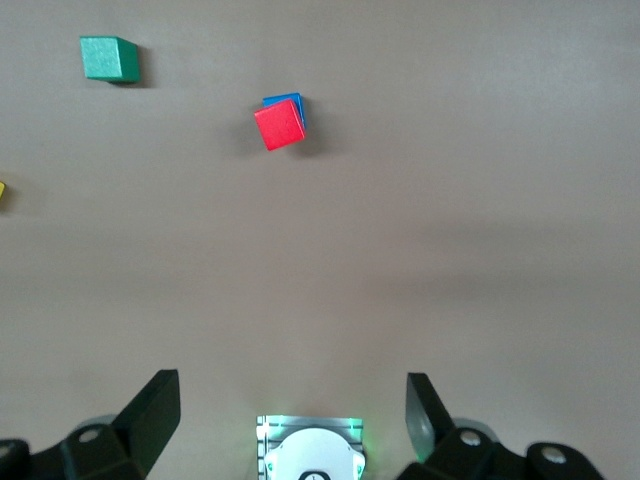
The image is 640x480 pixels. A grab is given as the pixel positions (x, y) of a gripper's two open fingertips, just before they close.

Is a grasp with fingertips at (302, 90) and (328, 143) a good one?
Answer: No

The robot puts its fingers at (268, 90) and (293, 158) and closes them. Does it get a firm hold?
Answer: Yes

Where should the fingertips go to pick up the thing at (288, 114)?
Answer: [[256, 134], [309, 114]]

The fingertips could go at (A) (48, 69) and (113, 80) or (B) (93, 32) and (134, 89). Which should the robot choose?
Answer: B

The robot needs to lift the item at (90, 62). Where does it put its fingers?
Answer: [[108, 32], [118, 89]]

